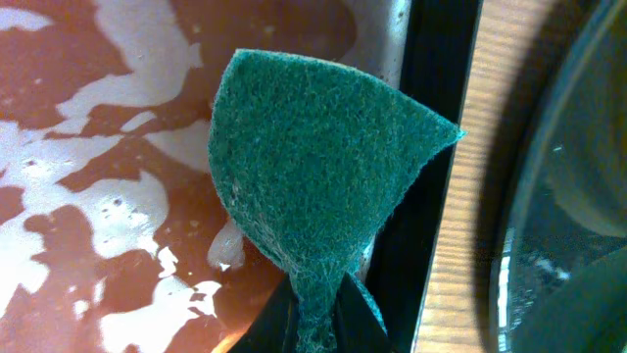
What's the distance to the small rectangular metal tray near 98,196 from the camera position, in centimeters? 10.8 cm
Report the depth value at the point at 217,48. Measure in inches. 4.3 in
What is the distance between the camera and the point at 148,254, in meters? 0.115 m
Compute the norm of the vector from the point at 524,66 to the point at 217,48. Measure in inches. 5.1 in
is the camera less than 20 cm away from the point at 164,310 yes
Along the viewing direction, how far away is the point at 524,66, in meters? 0.140 m
